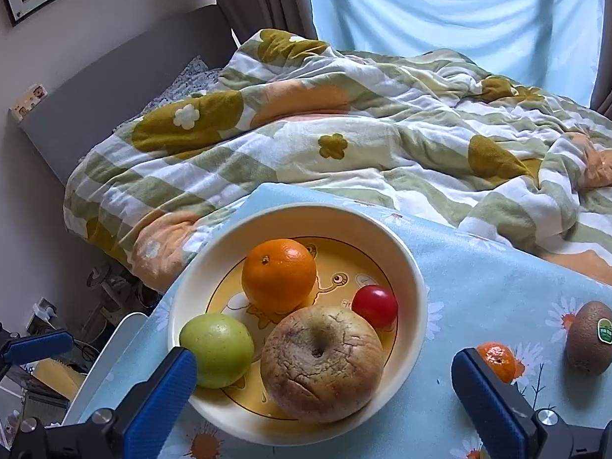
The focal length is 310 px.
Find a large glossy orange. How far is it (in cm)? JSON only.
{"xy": [277, 276], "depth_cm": 21.5}
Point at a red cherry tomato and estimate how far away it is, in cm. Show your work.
Position in the image: (374, 303)
Endpoints: (357, 290), (394, 319)
Size in pixels = √((394 − 357)² + (319 − 290)²) = 47 px
Actual size ≈ 3.3 cm
Depth = focal length × actual size / size in pixels = 310 × 3.3 / 47 = 21.8 cm
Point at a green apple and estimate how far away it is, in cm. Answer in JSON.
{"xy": [220, 342], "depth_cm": 18.9}
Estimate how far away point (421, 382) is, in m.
0.20
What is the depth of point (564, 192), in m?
0.42
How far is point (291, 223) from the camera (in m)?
0.28
